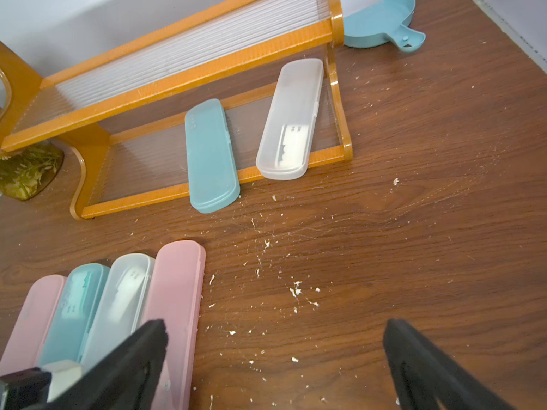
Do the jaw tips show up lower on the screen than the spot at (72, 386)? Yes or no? no
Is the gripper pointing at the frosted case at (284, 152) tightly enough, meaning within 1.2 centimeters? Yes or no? no
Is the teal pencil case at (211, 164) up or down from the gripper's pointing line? down
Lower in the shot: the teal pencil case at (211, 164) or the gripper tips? the gripper tips
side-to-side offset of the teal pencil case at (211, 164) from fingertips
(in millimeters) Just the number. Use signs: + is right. -85
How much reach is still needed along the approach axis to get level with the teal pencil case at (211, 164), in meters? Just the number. 0.297
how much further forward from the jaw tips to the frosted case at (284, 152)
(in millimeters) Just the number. 269
